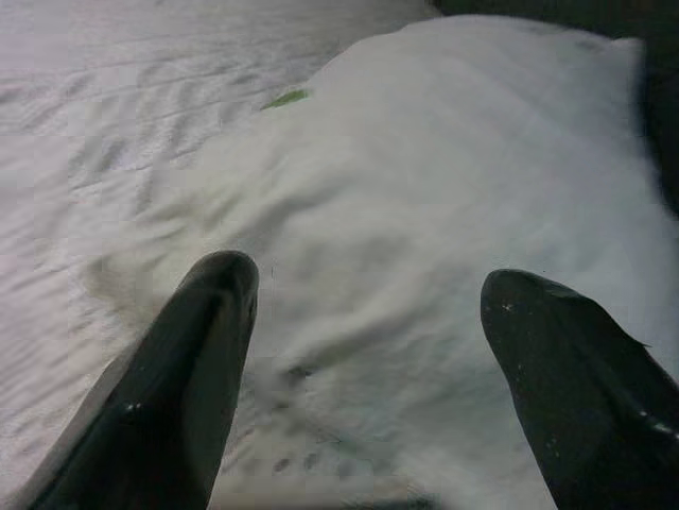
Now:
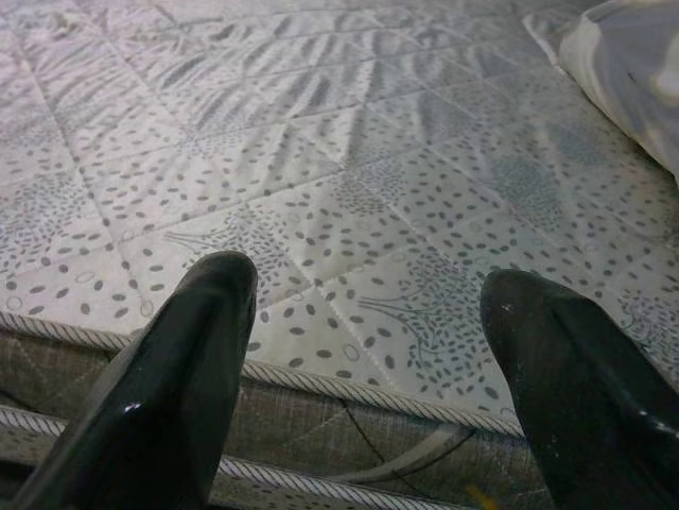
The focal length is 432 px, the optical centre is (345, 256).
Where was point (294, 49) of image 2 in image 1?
[90, 110]
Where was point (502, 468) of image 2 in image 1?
out of view
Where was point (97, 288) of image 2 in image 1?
out of view
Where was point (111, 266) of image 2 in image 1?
out of view
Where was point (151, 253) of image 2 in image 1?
out of view
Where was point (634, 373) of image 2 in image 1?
on the gripper
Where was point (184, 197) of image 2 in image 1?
out of view
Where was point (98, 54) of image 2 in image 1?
out of view
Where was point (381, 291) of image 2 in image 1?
hidden
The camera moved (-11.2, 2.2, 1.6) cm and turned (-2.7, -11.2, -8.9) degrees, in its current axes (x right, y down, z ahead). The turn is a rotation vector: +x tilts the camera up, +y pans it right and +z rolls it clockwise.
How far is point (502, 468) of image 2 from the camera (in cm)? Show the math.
Match in image 1: out of view, so can't triangulate
Depth by eye ≈ 23.9 cm
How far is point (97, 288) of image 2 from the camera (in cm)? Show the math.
Match in image 1: out of view, so can't triangulate
Depth by eye ≈ 27.1 cm
